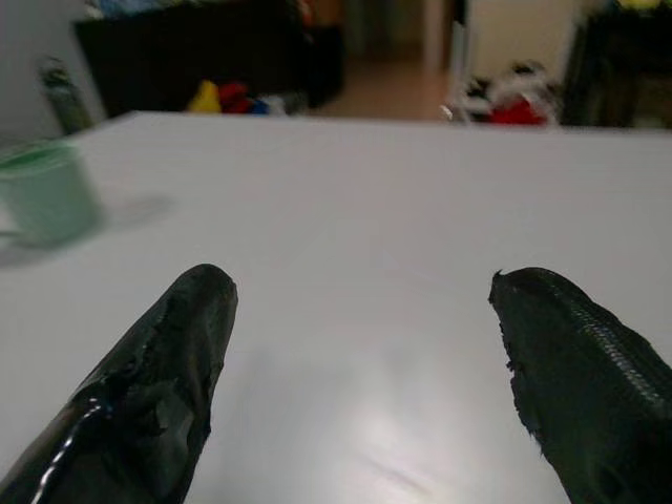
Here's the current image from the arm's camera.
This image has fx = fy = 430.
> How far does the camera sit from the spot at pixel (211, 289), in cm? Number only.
9.2
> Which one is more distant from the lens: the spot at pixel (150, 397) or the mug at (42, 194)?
mug at (42, 194)
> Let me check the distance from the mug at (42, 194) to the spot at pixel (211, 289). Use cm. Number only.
39.4
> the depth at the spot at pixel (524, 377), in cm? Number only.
8.9
